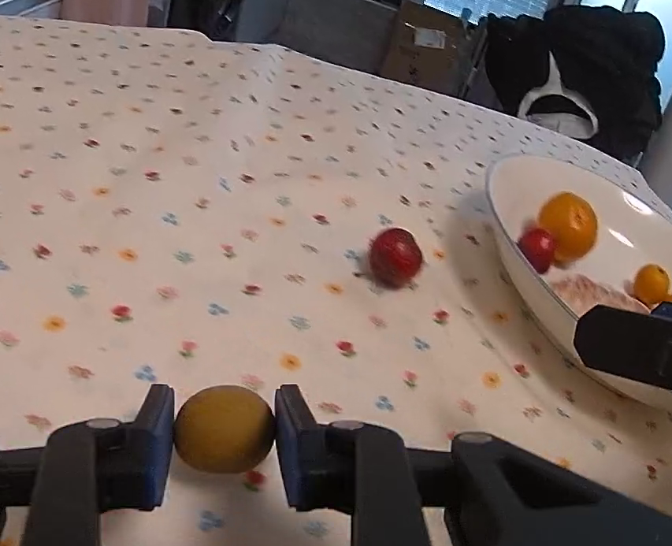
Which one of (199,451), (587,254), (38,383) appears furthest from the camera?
(587,254)

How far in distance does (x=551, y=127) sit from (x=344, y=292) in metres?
1.089

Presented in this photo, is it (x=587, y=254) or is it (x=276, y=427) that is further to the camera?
(x=587, y=254)

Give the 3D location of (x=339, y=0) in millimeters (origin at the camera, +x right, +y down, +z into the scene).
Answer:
(58, -1291, 2592)

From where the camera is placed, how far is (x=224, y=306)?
0.230 meters

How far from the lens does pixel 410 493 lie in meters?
0.081

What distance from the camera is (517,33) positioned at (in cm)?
115.7

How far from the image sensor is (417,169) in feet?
1.257

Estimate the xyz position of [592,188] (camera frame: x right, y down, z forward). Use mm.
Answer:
(183, -57, 383)

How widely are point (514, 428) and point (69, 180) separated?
228 millimetres

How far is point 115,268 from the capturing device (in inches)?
8.85

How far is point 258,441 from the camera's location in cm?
13.5

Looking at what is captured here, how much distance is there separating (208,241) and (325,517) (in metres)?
0.135

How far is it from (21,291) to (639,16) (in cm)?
144.5

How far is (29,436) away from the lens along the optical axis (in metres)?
0.157

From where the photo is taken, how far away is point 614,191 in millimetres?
386

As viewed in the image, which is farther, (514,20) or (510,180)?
(514,20)

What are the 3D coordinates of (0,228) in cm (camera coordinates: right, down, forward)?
(-14.0, -1.9, 21.7)

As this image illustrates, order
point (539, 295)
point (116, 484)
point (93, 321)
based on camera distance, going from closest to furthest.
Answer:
point (116, 484) < point (93, 321) < point (539, 295)

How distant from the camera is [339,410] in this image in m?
0.211

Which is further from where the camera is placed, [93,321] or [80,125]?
[80,125]

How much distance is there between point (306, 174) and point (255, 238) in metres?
0.069
